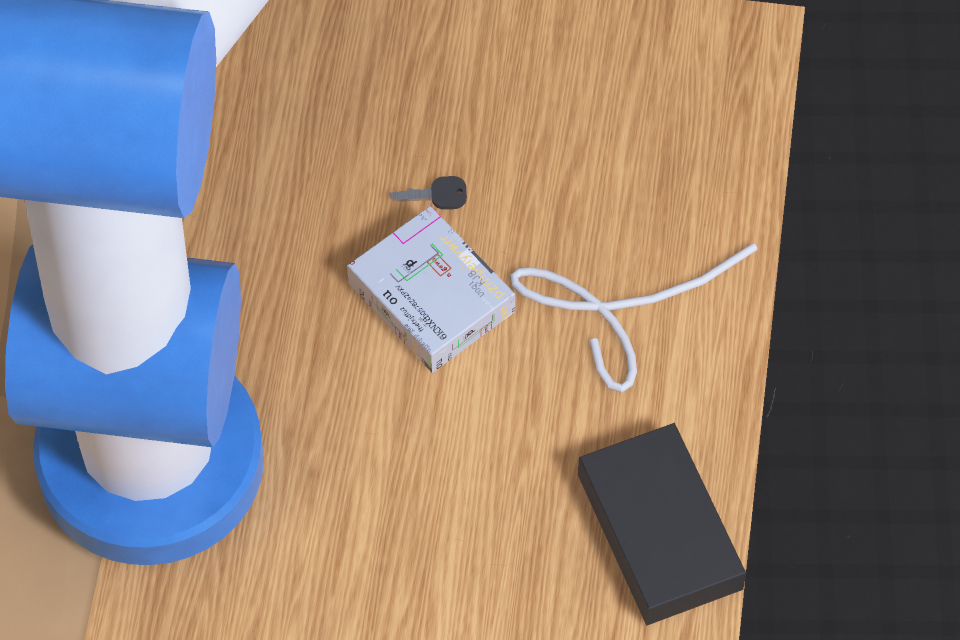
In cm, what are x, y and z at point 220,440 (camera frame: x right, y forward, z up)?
(-16.1, 192.8, -7.5)

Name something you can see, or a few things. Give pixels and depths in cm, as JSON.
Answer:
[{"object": "key", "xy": [437, 193], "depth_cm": 204.8}]

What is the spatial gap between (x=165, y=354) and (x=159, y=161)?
0.218m

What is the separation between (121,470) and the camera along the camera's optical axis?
187.3cm

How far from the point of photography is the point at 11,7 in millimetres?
1584

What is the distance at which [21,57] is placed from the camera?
1.564 metres

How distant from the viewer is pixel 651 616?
1.895 metres

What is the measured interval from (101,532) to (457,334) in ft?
0.853

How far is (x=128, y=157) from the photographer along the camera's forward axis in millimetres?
1567

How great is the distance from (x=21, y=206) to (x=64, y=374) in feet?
1.016

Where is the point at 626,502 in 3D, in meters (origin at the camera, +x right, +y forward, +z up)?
(0.091, 1.915, -0.113)

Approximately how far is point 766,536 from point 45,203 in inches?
50.82

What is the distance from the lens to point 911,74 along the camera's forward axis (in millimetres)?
3032

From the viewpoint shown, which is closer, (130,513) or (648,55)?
(130,513)

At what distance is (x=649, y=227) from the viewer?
80.32 inches

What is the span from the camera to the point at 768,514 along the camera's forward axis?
2.809 metres

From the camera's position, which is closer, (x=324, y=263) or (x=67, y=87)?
(x=67, y=87)
